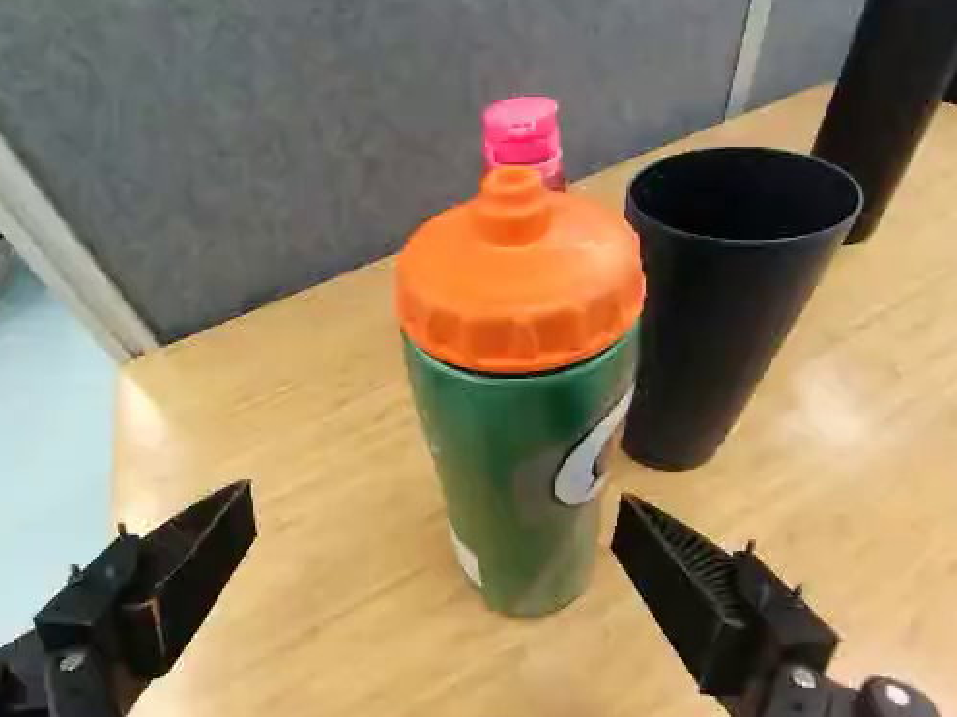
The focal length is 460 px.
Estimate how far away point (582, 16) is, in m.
0.492
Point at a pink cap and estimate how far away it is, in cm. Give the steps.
Position in the image: (522, 132)
Edges: (483, 145), (560, 140)
Apparent size = √((560 - 483)² + (145 - 140)²) = 77 px
Actual size ≈ 4.9 cm
Depth = focal length · actual size / apparent size = 460 · 4.9 / 77 = 29.3 cm
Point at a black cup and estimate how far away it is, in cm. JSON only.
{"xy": [725, 302], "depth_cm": 19.2}
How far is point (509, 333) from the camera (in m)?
0.111
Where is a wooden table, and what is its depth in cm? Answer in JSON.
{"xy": [319, 688], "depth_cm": 24.3}
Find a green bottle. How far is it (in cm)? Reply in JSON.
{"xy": [519, 466], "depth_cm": 14.0}
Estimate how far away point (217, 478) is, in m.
0.352
